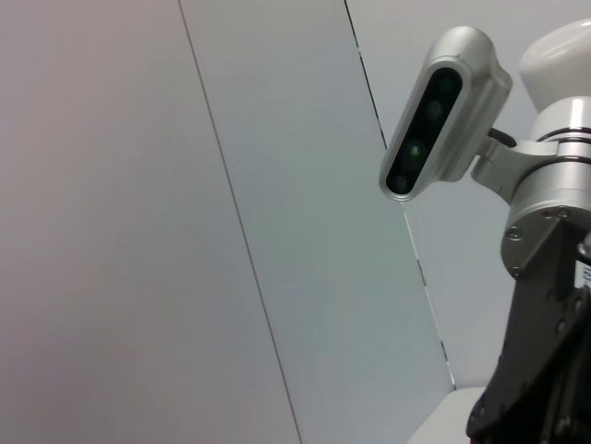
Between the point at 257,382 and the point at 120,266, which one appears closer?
the point at 120,266

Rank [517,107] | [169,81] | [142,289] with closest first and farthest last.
1. [142,289]
2. [169,81]
3. [517,107]

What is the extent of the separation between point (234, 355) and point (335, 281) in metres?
0.210

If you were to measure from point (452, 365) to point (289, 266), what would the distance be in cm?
42.1

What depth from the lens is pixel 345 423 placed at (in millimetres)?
679

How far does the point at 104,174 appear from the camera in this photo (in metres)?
0.474

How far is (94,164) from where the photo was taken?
1.536ft

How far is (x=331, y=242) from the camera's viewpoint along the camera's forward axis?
0.733m

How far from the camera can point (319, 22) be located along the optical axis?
81.6 centimetres

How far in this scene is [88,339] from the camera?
1.424 ft

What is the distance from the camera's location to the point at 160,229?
0.509 metres

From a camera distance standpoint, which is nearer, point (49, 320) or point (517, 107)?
point (49, 320)

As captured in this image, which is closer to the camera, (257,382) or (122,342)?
(122,342)

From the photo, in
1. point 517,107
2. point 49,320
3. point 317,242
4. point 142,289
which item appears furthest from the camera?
point 517,107

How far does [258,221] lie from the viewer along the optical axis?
0.621 meters

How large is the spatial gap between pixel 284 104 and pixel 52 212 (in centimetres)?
35.6

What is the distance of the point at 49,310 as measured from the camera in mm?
414

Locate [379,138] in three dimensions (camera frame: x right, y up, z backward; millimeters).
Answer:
(145, 138, -902)

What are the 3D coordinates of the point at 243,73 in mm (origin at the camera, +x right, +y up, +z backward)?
(-53, 174, -650)

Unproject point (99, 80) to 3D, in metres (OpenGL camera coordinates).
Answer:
(-0.163, 0.124, -0.487)

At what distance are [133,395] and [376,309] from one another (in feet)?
1.362

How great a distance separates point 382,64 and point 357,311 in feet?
1.298

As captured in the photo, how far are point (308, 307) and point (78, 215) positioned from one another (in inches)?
12.09
